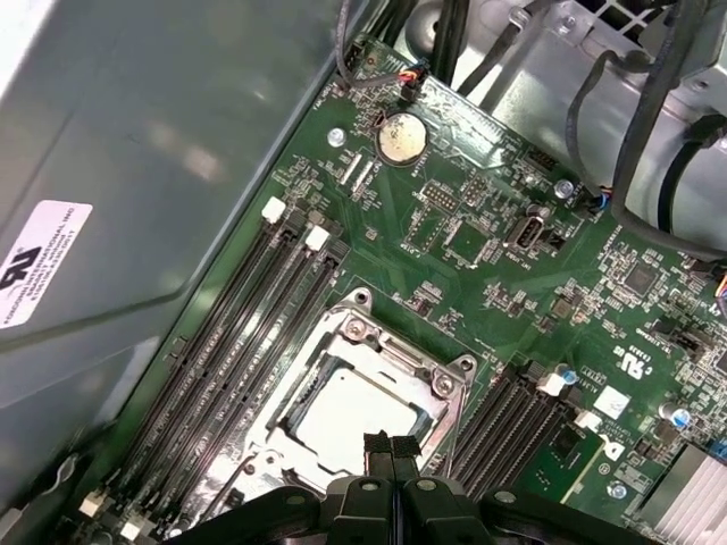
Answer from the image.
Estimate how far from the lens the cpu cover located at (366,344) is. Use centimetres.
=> 19.7
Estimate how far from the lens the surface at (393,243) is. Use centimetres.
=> 19.7
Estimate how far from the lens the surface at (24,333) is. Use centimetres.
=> 9.8
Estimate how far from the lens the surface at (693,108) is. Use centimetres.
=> 20.1
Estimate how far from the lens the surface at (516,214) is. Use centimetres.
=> 19.6
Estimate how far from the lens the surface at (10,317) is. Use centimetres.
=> 9.0
